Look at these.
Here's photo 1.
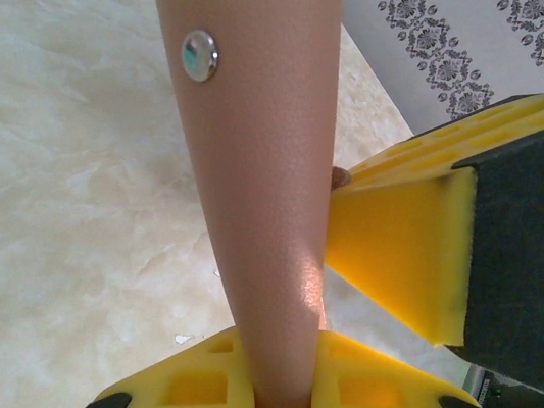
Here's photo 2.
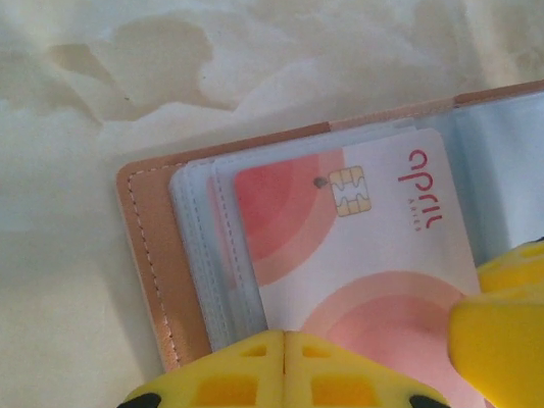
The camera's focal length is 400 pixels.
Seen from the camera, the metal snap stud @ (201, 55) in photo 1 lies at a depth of 5 centimetres.
